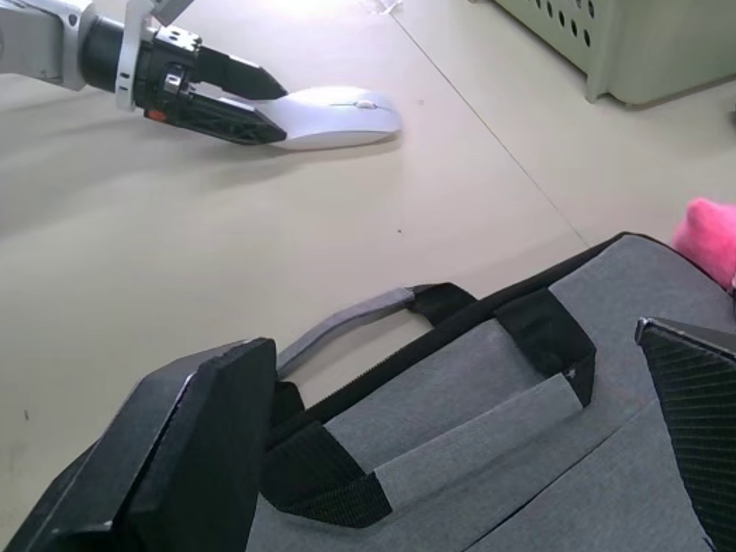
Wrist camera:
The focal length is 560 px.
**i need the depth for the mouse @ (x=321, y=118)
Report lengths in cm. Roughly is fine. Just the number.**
43

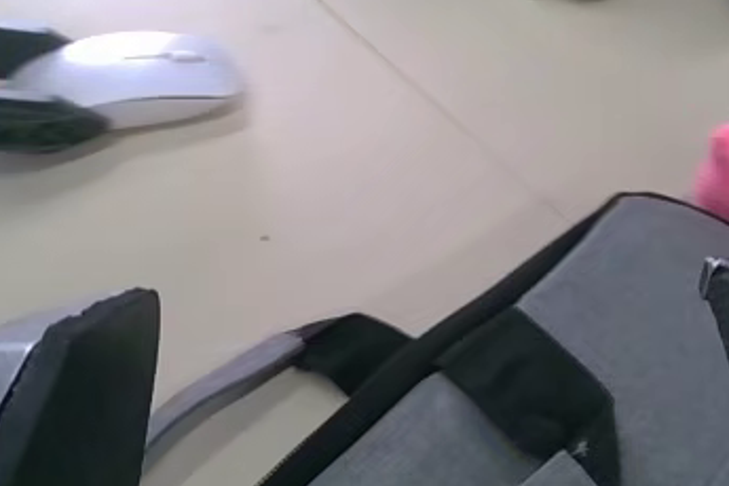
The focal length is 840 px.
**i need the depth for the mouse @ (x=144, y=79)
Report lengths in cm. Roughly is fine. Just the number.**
41

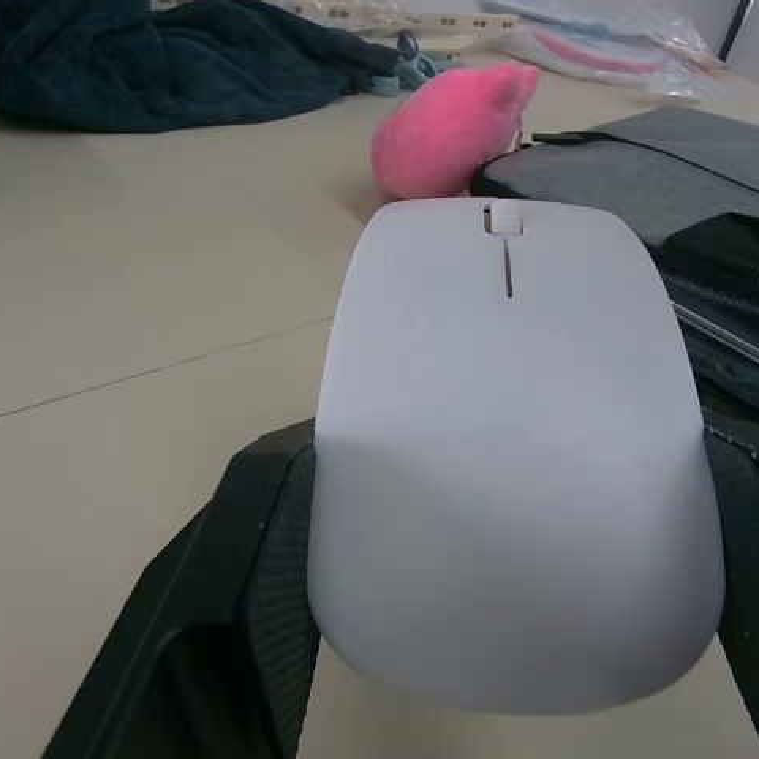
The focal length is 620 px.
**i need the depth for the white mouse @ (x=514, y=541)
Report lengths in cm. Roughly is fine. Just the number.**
7

